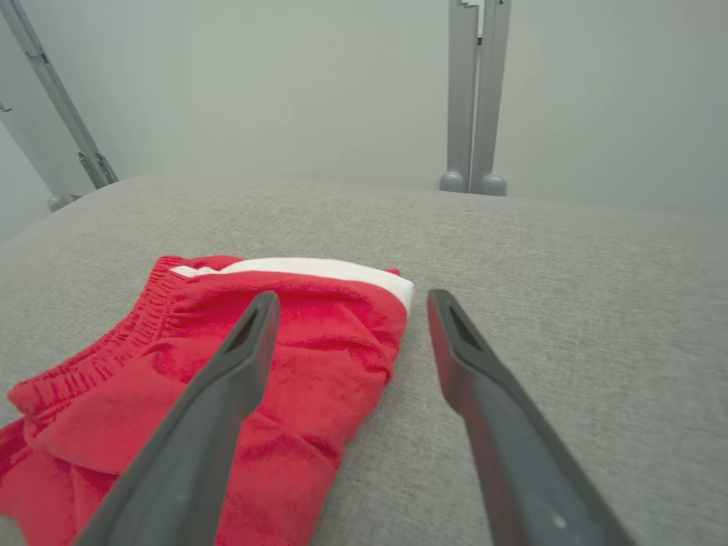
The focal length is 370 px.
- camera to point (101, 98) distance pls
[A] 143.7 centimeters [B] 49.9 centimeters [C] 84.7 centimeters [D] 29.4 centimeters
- C
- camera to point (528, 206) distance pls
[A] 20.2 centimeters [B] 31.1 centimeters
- B
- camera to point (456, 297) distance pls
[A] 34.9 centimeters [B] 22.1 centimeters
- B
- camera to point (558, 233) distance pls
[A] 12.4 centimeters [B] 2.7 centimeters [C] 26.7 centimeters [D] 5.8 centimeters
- C
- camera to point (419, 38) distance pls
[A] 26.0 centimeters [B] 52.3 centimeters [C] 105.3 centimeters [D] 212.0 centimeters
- B
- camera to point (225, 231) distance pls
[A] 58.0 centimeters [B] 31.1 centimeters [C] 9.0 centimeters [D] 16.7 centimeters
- B
